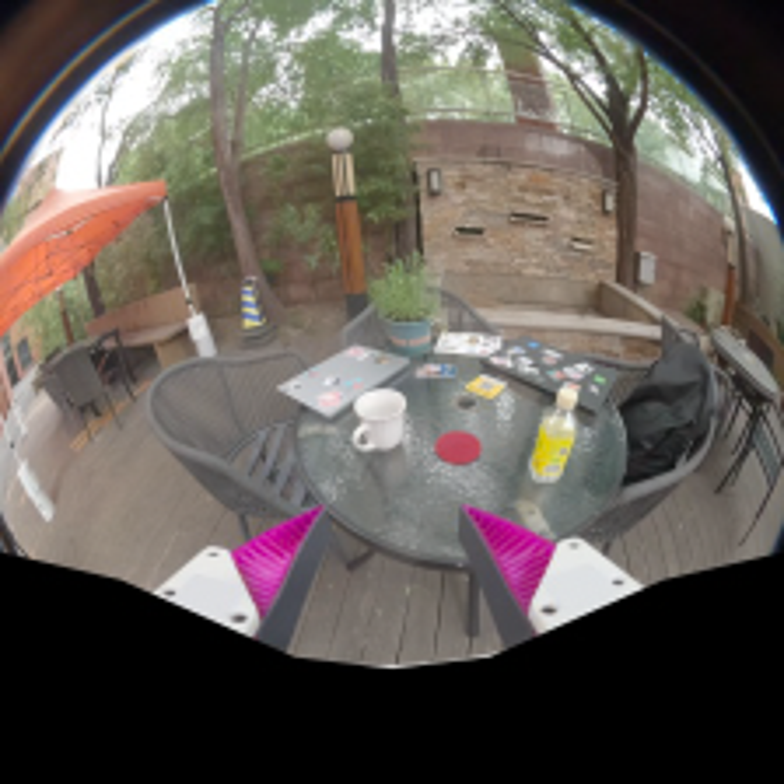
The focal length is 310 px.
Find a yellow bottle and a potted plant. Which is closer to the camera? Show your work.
Yellow bottle: at (558, 425), depth: about 41.7 cm
Potted plant: at (404, 299), depth: about 83.3 cm
Compare the depths: 41.7 < 83.3
Answer: yellow bottle
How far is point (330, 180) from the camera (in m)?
2.645
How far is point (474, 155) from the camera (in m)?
2.591
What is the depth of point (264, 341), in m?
3.055
